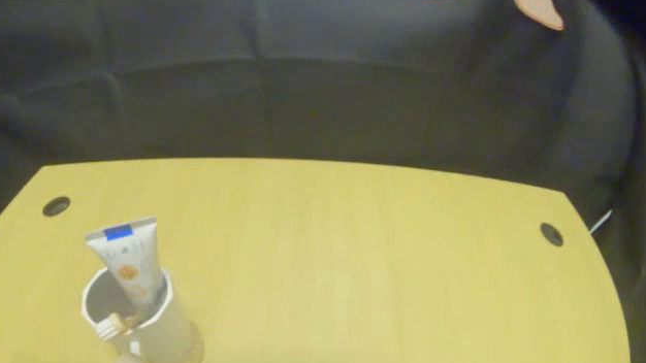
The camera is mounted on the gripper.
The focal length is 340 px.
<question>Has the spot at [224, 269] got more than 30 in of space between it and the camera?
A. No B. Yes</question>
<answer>A. No</answer>
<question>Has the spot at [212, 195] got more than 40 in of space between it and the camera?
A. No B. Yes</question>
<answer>A. No</answer>
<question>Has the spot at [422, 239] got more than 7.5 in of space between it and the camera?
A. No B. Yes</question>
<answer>B. Yes</answer>
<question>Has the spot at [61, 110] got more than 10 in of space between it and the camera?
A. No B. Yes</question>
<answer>B. Yes</answer>
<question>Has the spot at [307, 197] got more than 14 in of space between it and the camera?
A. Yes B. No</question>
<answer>A. Yes</answer>
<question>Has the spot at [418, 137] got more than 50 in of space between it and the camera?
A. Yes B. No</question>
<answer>B. No</answer>
